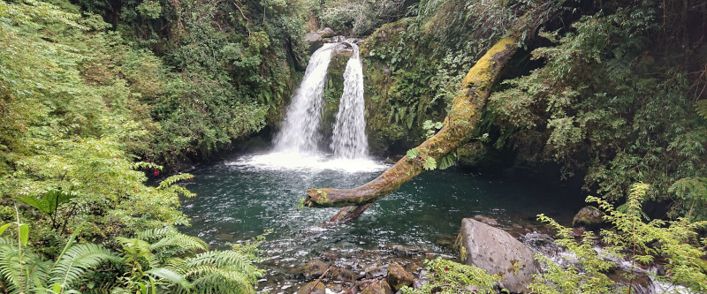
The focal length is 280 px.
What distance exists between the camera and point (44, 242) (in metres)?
2.62

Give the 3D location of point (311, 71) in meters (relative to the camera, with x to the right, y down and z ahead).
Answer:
(-2.16, -3.92, 14.59)

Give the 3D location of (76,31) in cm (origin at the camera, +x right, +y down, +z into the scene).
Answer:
(-686, -287, 700)

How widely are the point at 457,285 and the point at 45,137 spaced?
666 cm

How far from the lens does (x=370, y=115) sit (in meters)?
13.2

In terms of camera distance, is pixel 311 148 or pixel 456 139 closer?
pixel 456 139

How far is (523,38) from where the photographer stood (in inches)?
276

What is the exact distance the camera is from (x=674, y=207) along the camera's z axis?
202 inches

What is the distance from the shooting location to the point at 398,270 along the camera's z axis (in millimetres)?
4523

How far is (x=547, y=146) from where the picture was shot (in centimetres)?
753

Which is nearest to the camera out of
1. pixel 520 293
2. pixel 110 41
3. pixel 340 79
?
pixel 520 293

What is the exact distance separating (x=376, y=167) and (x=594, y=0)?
8.27 metres

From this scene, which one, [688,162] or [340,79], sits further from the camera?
[340,79]

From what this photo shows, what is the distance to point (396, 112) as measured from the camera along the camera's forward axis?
12.4m

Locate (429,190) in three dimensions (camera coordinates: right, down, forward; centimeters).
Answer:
(251, 144, 939)

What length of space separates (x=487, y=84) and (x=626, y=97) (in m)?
2.61

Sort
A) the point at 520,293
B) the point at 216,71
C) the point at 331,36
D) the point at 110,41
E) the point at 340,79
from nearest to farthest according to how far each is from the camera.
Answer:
1. the point at 520,293
2. the point at 110,41
3. the point at 216,71
4. the point at 340,79
5. the point at 331,36

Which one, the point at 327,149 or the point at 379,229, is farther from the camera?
the point at 327,149

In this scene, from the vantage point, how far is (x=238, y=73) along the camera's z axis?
11859 mm

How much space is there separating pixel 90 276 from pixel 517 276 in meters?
5.58

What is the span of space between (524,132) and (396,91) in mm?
5655

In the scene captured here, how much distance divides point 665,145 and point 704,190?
1311 mm

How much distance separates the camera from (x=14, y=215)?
8.61ft
